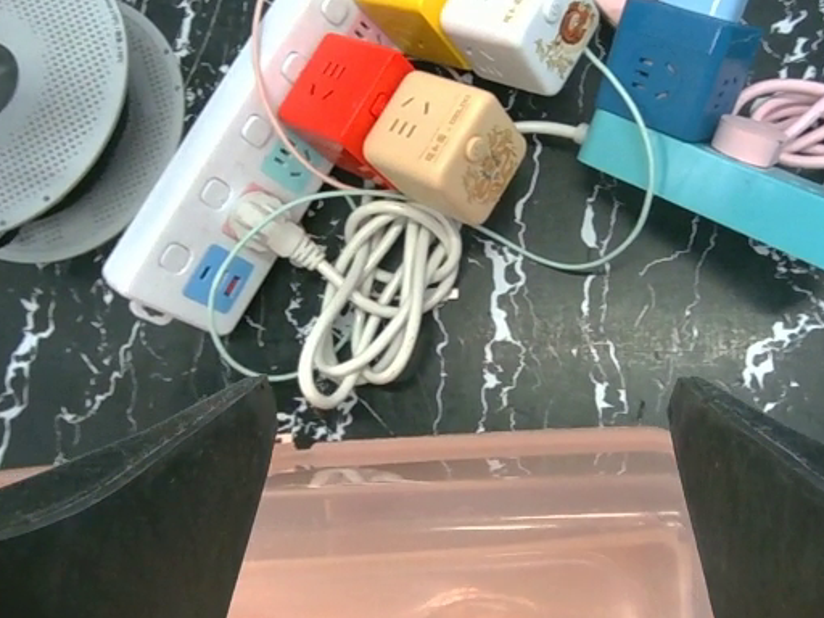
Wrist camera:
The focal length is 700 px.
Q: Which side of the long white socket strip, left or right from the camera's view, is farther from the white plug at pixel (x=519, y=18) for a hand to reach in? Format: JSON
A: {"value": "left"}
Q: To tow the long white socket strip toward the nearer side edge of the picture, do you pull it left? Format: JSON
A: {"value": "yes"}
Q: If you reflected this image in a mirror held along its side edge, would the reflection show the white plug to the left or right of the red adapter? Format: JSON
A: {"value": "left"}
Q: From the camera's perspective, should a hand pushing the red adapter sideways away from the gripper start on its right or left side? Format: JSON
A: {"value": "right"}
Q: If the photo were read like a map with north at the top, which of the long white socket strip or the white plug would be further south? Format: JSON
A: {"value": "the long white socket strip"}
